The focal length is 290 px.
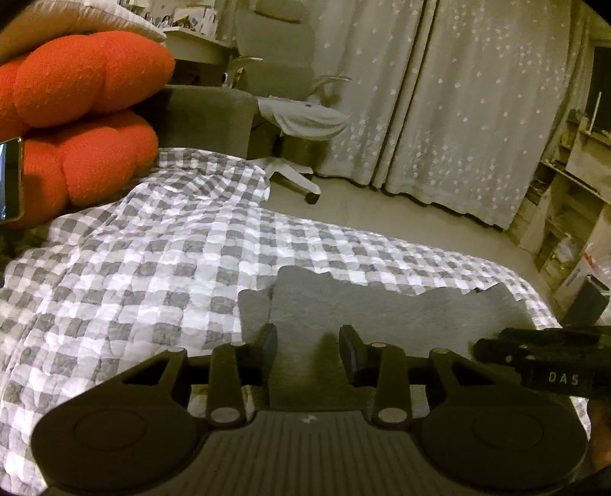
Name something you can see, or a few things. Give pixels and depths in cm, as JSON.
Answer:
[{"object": "grey garment", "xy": [367, 305], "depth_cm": 20.1}]

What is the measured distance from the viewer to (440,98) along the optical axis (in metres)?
1.405

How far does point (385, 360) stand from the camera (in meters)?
0.090

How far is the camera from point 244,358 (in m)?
0.098

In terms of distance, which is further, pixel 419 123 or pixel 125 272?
pixel 419 123

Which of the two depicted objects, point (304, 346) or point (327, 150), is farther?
point (327, 150)

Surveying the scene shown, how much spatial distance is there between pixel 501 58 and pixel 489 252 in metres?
1.334

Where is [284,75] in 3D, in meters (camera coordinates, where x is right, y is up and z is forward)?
(-0.120, 0.978, 1.228)

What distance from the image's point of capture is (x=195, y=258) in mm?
223

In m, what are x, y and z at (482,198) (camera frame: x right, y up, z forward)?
(1.253, 0.480, 1.733)

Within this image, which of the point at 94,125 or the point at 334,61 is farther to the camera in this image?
the point at 334,61

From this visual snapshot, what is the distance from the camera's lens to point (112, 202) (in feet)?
0.933

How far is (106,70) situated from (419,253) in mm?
459

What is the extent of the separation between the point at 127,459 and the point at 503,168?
223.6 centimetres

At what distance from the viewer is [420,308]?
22.1cm

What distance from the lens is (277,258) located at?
0.264 m

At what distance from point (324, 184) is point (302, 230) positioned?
142.3 centimetres

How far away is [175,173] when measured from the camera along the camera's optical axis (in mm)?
399
